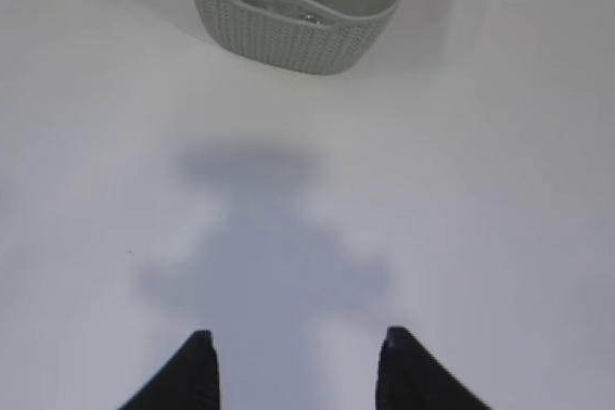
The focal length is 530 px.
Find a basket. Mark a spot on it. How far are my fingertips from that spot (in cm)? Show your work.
Where the fingertips would meet: at (296, 344), depth ≈ 12.1 cm
Basket: at (312, 33), depth ≈ 35.6 cm
Forward = object depth − fingertip depth = 35.6 − 12.1 = 23.5 cm
Right of the fingertips ≈ 0.9 cm
Down from the fingertips ≈ -15.9 cm
Distance = √(forward² + right² + down²) = √(23.5² + 0.9² + (-15.9)²) = 28.4 cm
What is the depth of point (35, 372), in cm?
33.5
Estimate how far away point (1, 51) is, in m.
0.393
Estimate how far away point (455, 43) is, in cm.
45.1
